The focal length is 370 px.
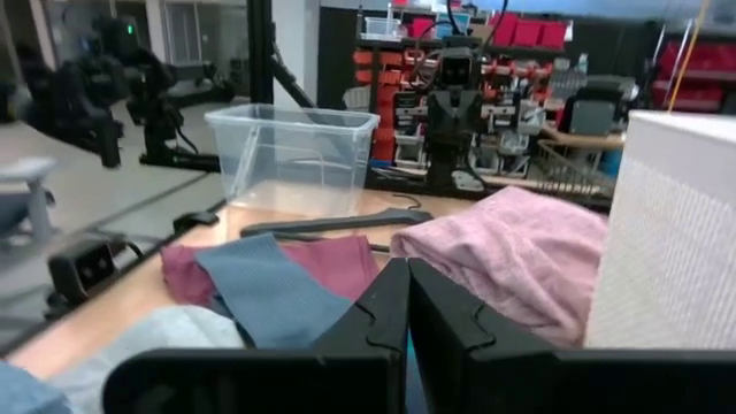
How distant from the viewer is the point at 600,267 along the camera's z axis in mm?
271

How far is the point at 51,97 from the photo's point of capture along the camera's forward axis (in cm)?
51.7

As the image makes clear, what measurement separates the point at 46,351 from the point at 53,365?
2.1 cm

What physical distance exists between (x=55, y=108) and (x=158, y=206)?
2632mm

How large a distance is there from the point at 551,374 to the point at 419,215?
0.587 metres

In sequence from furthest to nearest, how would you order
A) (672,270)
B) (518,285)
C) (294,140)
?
(294,140), (518,285), (672,270)

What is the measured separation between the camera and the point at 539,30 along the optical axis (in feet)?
7.028

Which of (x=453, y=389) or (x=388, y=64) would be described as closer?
(x=453, y=389)

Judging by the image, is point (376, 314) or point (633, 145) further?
point (633, 145)

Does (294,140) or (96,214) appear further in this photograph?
(96,214)

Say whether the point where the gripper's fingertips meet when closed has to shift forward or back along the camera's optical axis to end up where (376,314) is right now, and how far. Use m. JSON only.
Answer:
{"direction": "back", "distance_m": 0.040}

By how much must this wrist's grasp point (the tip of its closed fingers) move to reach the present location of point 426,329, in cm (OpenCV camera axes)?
(0.2, 0.7, -2.8)

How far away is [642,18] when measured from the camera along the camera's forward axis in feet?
14.188

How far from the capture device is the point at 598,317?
27.0cm

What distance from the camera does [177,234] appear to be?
1.722 ft

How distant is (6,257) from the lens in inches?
47.74

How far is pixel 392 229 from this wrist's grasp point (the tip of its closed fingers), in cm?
48.0

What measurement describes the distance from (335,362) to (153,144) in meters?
0.915

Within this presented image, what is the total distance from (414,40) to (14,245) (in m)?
2.571

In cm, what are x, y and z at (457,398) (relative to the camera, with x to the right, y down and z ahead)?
(1.5, 3.2, 6.3)

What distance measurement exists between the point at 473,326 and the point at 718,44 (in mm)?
5825

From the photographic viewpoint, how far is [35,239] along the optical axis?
1.265 m

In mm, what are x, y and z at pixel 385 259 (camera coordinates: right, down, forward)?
(21, 64, 494)

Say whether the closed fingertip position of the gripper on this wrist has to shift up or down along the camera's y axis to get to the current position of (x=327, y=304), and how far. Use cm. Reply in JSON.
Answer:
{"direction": "down", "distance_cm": 6.6}

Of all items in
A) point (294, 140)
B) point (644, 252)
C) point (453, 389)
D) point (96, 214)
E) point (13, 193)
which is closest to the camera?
point (453, 389)

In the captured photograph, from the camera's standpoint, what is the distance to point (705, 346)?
0.162 metres

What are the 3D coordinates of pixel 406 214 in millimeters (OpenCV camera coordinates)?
(60, 5, 620)
